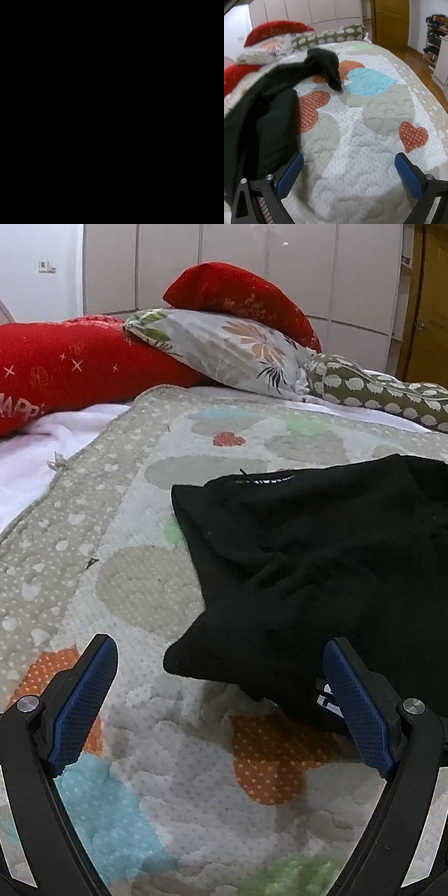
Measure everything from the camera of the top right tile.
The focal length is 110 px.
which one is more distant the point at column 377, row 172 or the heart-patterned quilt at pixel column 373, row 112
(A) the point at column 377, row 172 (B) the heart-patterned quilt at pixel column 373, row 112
B
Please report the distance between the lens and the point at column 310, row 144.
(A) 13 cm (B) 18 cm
A
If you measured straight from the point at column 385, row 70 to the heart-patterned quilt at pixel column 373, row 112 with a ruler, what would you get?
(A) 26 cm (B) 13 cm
B
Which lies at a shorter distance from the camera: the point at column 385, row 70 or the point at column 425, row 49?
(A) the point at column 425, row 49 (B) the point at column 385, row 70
B
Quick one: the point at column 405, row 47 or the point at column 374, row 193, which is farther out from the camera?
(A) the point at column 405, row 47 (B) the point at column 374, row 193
A
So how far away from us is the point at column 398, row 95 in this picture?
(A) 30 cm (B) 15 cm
B
